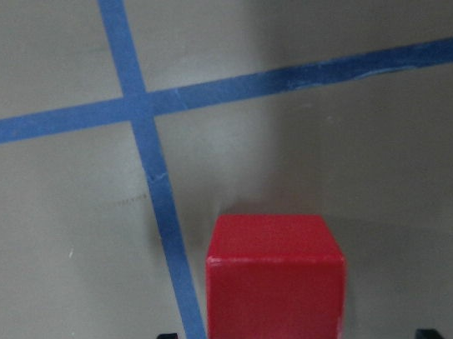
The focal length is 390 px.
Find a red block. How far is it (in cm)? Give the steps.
Location: (275, 266)
Endpoints: (207, 295), (344, 295)
Size in the image = 344 - 207 = 137 px
Physical size ≈ 4.9 cm
Distance = focal length · physical size / size in the image = 390 · 4.9 / 137 = 13.9 cm
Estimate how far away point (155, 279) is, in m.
0.189
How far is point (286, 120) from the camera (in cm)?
17.0
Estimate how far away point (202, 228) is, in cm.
18.3
